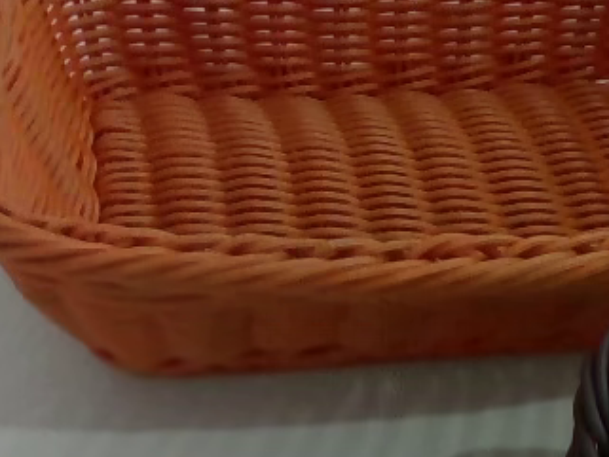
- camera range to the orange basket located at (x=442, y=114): 45.5 centimeters
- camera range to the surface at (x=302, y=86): 45.9 centimeters
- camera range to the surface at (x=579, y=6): 45.6 centimeters
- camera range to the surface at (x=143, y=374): 35.7 centimeters
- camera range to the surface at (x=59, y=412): 35.1 centimeters
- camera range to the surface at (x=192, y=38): 44.7 centimeters
